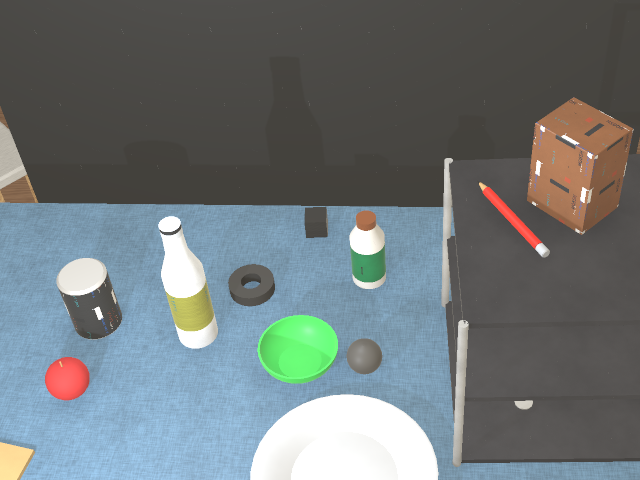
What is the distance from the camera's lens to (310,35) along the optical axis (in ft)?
5.14

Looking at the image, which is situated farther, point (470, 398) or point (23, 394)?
point (23, 394)

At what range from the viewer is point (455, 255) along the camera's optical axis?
1.31 metres

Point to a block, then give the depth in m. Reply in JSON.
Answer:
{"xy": [316, 222], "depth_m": 1.538}

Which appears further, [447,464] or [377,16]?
[377,16]

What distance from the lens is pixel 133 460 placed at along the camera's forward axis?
4.235ft

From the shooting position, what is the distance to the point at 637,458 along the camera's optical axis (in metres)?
1.23

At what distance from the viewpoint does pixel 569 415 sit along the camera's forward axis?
50.31 inches

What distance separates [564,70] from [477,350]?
59.7 cm

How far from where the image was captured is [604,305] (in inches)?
41.29

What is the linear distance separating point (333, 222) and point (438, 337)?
296 mm

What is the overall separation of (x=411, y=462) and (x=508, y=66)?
2.268 ft

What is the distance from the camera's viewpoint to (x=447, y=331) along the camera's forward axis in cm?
139.4

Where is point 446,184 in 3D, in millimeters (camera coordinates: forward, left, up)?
(1261, -168, 74)

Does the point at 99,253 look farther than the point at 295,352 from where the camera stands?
Yes

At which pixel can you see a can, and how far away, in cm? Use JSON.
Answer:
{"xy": [89, 298], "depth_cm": 137.8}

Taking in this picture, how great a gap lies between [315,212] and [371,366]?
1.062 feet

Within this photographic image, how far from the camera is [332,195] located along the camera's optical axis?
181.9cm

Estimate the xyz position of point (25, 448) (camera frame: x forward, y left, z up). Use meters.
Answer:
(1.309, 0.405, -0.287)
